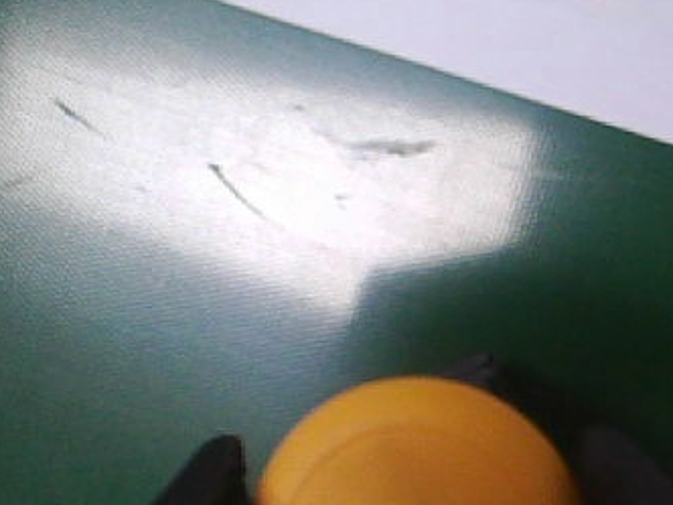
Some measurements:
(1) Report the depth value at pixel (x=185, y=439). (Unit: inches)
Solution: 7.4in
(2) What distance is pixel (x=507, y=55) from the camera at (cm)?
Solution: 25.6cm
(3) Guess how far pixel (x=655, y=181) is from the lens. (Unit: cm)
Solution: 17.9cm
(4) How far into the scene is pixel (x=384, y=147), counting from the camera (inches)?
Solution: 7.3in
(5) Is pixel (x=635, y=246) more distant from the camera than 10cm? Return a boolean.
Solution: true
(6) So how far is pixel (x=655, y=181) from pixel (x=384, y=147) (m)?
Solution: 0.050m
